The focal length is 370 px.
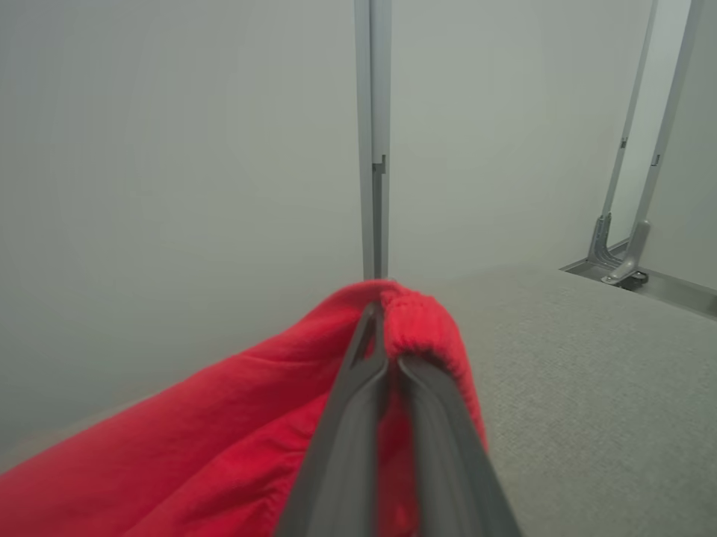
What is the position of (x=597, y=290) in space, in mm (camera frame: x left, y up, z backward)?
(-376, -34, -535)

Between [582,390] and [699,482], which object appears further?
[582,390]

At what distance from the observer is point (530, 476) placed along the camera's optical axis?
0.746 feet

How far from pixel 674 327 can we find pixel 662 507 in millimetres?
312

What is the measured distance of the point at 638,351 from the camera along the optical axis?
372 mm

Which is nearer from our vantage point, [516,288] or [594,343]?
[594,343]

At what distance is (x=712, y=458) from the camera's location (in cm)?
23.9

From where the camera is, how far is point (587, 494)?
0.214m

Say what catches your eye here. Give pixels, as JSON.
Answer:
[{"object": "elastic waistband", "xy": [420, 320]}]

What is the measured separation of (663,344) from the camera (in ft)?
1.266

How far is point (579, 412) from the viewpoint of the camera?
0.284 meters

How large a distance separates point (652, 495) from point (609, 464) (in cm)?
3.1

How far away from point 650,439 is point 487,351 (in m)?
0.157

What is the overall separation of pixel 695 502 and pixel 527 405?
0.413 ft

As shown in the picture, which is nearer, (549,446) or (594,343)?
(549,446)

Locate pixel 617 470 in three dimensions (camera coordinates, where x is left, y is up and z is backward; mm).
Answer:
(-183, -144, -230)

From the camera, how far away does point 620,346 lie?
15.10 inches

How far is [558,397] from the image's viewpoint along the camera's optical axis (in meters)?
0.302
